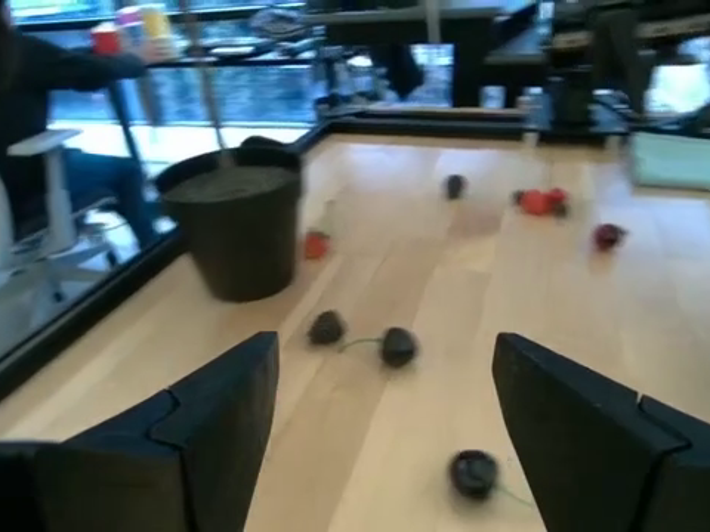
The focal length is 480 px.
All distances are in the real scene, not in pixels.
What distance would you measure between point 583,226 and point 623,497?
17.32 inches

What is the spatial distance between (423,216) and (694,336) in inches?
10.02

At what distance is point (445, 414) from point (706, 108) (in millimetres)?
572

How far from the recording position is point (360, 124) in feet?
2.465

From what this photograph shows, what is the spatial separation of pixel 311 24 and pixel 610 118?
0.751 meters

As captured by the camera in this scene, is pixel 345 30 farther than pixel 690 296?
Yes

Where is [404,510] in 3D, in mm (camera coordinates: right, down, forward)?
(24, 118, 230)

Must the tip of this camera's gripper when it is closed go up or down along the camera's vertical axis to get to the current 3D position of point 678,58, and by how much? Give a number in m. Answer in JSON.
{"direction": "up", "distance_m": 0.176}

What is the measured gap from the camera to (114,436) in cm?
6.1

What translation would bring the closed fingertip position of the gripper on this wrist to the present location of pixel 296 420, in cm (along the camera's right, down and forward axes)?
(-4.3, 7.1, 17.1)

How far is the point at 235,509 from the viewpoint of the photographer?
0.258 feet

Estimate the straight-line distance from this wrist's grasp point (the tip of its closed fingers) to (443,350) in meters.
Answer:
0.224

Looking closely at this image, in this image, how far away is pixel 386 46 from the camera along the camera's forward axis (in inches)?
42.83

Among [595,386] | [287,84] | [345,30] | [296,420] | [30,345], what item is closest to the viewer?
[595,386]

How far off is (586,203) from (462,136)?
10.06 inches

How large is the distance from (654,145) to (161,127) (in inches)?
130.94

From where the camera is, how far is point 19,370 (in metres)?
0.316

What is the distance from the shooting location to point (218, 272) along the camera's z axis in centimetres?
36.5

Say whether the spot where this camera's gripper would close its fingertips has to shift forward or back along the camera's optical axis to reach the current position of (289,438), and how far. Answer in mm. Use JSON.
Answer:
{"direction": "forward", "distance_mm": 160}

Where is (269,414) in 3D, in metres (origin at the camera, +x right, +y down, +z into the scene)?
(-0.017, 0.030, 0.097)

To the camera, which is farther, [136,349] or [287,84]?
[287,84]

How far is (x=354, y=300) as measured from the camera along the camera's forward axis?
379mm

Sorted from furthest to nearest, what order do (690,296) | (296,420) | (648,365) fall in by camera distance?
(690,296) > (648,365) > (296,420)

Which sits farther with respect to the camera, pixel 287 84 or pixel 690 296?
pixel 287 84

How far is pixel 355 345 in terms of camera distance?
33.5 cm

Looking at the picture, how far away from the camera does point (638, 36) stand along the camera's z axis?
0.352 m

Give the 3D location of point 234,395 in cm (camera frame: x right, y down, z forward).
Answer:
(-1.9, 2.1, 7.6)
